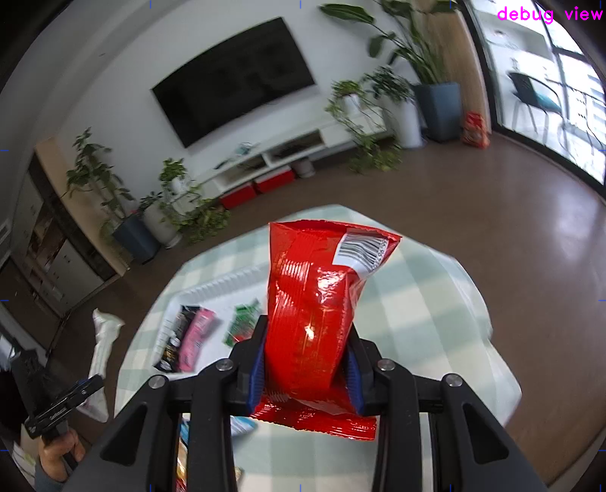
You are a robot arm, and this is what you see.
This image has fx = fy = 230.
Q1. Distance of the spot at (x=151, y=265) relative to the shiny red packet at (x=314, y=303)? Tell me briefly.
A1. 2.77 m or so.

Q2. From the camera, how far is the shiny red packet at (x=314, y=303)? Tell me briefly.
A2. 0.09 m from the camera.

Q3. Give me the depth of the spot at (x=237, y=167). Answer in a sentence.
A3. That's 2.21 m.

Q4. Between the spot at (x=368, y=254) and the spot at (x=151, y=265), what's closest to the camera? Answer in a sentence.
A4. The spot at (x=368, y=254) is closer to the camera.

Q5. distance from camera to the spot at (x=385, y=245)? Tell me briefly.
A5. 0.10 m from the camera.

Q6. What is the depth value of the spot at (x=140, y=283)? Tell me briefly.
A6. Estimated at 2.05 m.

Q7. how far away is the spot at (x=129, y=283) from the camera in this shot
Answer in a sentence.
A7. It's about 2.20 m away.

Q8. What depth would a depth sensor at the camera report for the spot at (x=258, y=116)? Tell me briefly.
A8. Roughly 1.91 m from the viewpoint.

